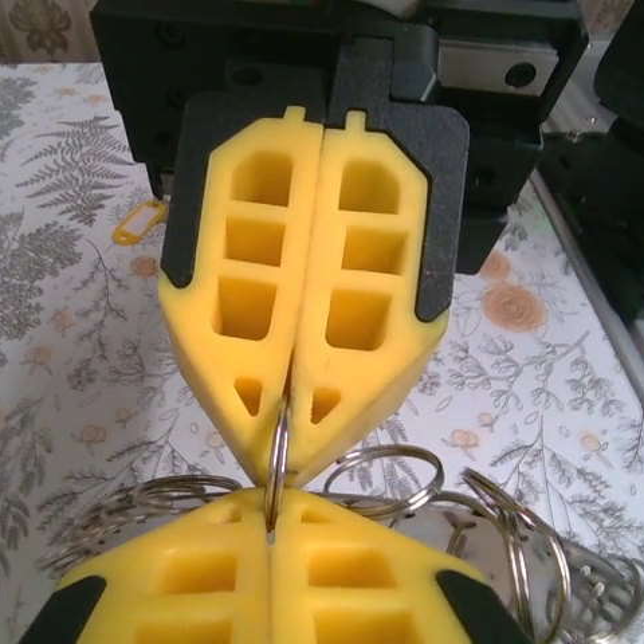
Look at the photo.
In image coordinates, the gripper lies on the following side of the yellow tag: right.
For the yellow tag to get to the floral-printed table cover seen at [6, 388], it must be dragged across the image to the left.
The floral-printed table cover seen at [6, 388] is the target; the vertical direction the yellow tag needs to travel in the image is down.
